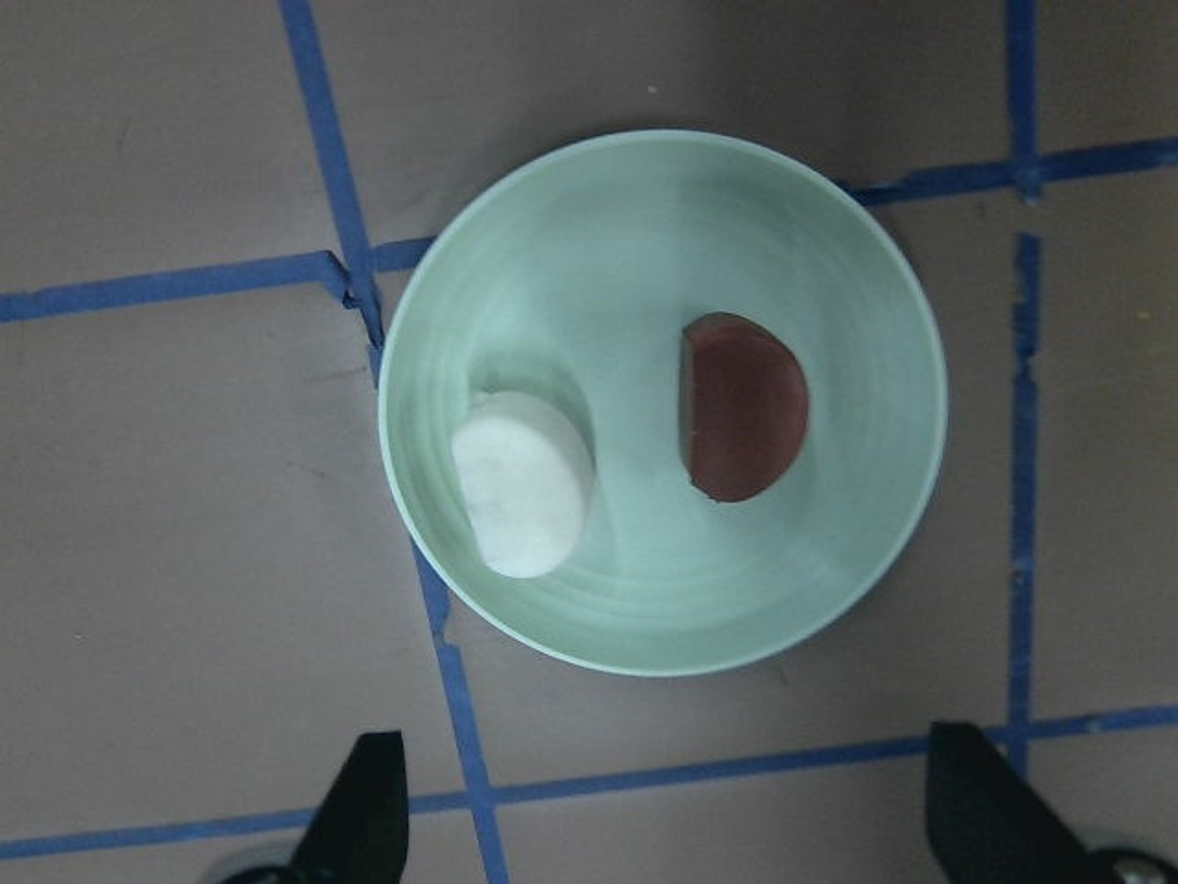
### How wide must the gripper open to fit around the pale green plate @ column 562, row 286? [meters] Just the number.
0.196

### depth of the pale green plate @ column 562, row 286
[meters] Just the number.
0.302

